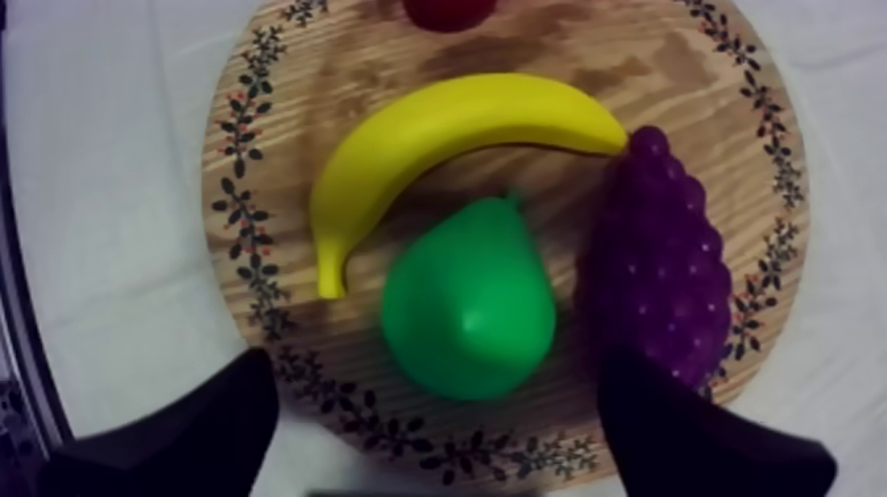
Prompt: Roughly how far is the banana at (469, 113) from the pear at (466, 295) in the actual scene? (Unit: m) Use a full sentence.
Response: A string stretched from the banana at (469, 113) to the pear at (466, 295) would measure 0.075 meters.

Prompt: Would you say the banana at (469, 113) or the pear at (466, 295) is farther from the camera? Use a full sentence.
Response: As for the banana at (469, 113) and the pear at (466, 295), the farther away is the banana.

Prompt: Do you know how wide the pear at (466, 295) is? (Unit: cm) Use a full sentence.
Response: For the pear at (466, 295), the width is 5.9 centimeters.

